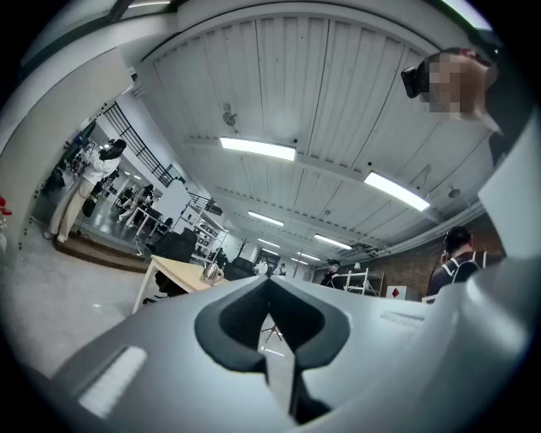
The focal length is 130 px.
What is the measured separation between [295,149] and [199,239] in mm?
2381

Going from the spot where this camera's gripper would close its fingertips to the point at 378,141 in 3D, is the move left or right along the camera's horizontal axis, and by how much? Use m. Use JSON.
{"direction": "right", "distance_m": 0.976}

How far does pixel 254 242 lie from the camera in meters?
4.04

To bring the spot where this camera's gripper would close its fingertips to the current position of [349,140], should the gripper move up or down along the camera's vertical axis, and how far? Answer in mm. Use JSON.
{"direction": "up", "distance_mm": 768}

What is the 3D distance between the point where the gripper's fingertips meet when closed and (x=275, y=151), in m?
1.20

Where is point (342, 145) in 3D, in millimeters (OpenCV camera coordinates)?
(710, -700, 1043)

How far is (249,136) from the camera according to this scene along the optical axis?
4.372 ft

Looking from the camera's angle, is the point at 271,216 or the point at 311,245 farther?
the point at 311,245

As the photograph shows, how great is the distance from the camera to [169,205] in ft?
15.30

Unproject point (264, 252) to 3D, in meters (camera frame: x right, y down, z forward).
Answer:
(-0.171, 1.134, 3.998)

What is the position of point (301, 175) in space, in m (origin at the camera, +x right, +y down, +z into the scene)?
(0.419, -0.549, 1.606)

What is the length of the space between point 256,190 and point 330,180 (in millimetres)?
1297

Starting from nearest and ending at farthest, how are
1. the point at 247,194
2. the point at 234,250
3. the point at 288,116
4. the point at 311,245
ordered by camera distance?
the point at 288,116 → the point at 247,194 → the point at 311,245 → the point at 234,250

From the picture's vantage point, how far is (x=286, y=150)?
1055 millimetres

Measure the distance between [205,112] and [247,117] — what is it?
0.56 m

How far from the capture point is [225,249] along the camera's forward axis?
4.04 m

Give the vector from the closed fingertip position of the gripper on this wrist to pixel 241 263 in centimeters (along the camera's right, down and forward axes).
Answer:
(-31.3, 44.9, 121.0)

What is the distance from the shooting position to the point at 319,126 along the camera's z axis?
98.4cm

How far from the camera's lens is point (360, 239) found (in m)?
2.20

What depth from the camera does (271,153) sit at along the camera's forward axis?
1137 millimetres

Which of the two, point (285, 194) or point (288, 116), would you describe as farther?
point (285, 194)

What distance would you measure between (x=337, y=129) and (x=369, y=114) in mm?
309

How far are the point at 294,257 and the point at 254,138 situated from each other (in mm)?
3468

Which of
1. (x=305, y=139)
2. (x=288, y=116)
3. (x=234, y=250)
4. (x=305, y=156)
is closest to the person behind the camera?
(x=288, y=116)

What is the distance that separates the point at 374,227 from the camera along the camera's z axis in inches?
75.05

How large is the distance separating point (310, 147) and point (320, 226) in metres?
1.56

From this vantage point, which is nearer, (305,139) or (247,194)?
(305,139)
